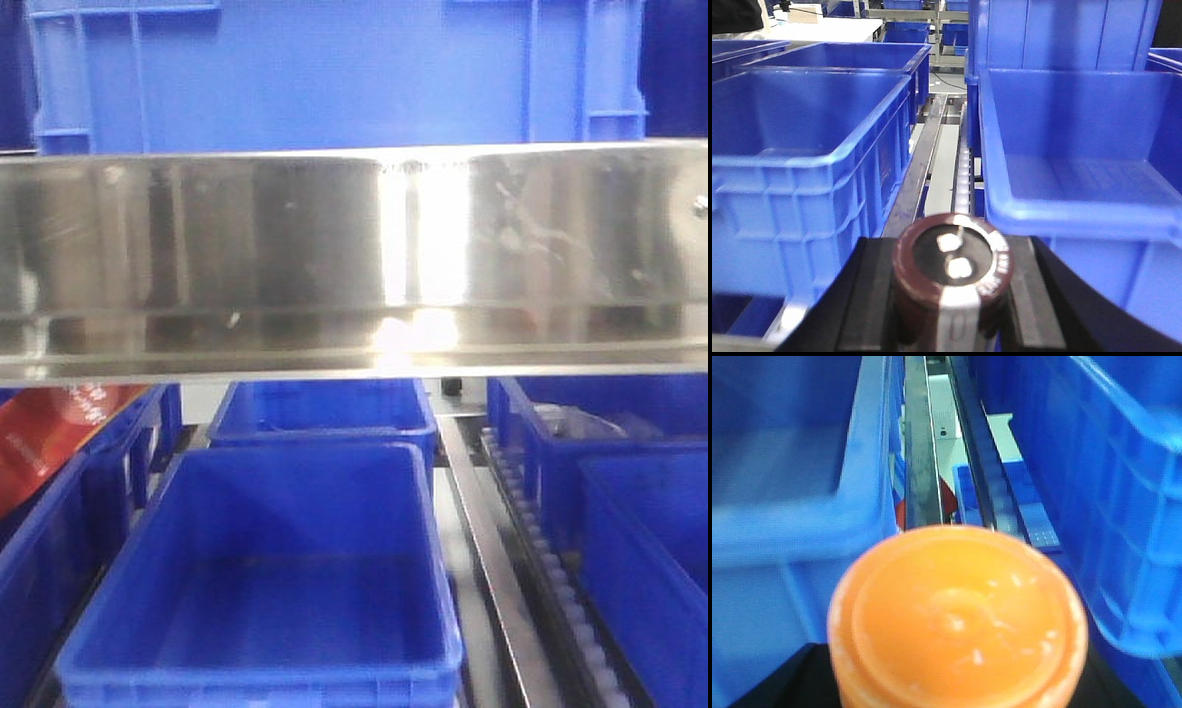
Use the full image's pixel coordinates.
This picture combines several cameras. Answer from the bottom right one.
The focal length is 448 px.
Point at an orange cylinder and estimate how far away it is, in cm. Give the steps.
Pixel: (958, 626)
Endpoints: (830, 652), (1087, 652)
Size in the image = 1087 − 830 = 257 px
True size ≈ 4.4 cm
Distance = focal length × true size ÷ size in the image = 448 × 4.4 ÷ 257 = 7.7 cm
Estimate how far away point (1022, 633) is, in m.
0.078
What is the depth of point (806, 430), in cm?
60.5
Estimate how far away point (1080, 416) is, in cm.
33.6
